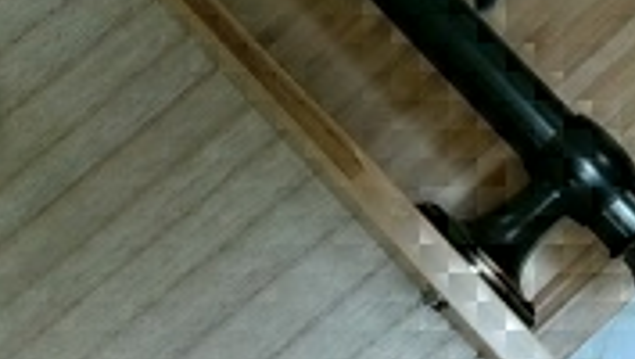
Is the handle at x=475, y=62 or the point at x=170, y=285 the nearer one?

handle at x=475, y=62

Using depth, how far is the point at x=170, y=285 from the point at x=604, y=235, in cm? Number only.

16.1

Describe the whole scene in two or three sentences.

A pale greyish surface with diagonal wood-grain lines fills the left side of the view, bordered by a lighter tan wooden edge running diagonally. To the right of that edge, a shiny black bar with a flared mount stands out against brown wood. A small patch of light blue shows in the bottom right corner.

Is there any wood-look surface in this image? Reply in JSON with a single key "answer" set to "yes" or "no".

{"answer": "yes"}

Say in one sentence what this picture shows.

A close-up of a wooden panel edge with a glossy black bar-shaped handle mounted beside it.

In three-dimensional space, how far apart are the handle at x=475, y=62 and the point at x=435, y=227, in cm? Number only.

6.0

